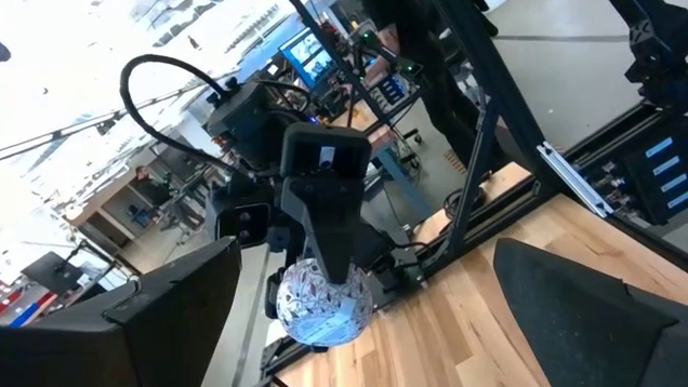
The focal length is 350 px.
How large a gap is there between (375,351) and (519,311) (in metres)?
0.634

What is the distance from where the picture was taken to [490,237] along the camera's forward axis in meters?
0.694

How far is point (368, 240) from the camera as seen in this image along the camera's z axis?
0.673 m

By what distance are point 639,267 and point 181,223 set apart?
5.283 metres

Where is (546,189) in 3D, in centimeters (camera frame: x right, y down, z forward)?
(38.5, -0.7, 65.9)

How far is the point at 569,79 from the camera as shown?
2516 mm

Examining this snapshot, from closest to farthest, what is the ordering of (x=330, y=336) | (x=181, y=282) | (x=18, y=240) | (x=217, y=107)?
(x=181, y=282), (x=330, y=336), (x=217, y=107), (x=18, y=240)

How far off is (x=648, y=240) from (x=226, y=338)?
1.972 feet

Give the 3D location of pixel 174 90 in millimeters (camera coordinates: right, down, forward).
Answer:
(-1911, -1164, 3942)

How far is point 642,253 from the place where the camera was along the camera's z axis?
0.475m

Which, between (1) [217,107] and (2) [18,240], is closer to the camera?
(1) [217,107]

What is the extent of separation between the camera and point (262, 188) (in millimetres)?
299

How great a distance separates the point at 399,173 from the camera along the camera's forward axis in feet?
5.860

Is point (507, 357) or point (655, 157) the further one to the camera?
point (655, 157)

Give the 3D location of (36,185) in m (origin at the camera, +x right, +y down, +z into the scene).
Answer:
(-3.363, -0.088, 3.793)

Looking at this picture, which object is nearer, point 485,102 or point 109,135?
point 485,102

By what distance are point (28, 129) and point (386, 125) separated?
3.577 meters

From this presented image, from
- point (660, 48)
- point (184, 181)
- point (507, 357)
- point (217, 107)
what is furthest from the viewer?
point (184, 181)

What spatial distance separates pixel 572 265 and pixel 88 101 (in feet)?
14.812

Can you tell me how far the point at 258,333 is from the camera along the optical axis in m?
2.704

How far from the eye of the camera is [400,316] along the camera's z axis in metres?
0.694

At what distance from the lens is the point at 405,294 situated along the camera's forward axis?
73.6 cm

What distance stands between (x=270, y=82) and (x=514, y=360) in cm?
48.0
